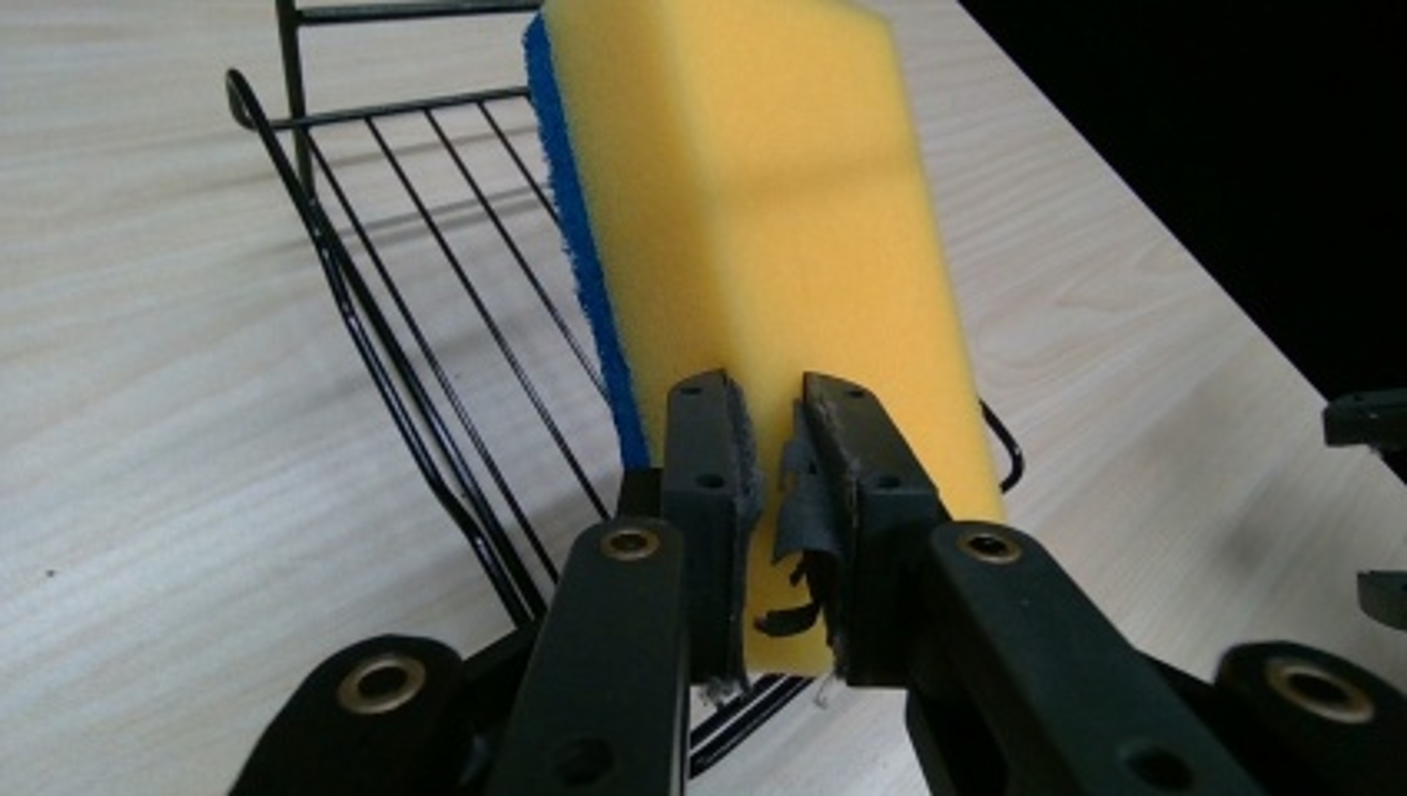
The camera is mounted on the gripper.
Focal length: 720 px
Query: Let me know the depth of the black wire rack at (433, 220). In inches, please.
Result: approximately 8.9 inches
